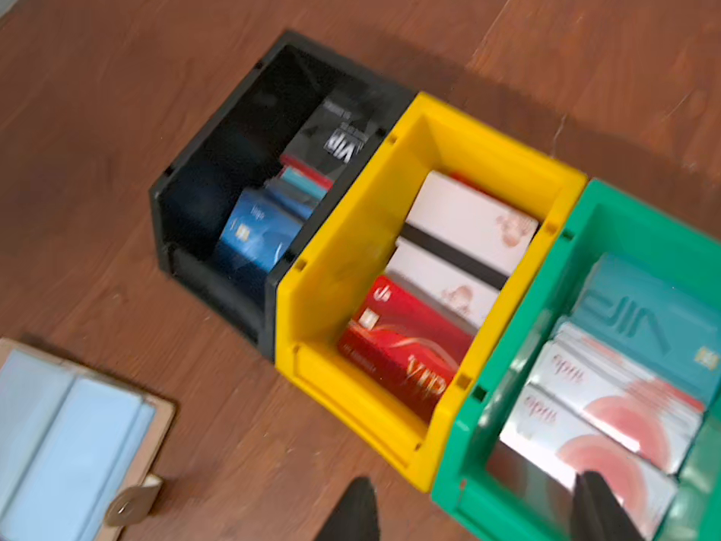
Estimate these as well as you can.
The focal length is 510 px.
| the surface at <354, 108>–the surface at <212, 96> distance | 17.1 centimetres. |
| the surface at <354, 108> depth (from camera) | 39.6 centimetres. |
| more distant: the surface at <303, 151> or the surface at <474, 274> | The surface at <303, 151>. |
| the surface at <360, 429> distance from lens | 32.1 centimetres. |
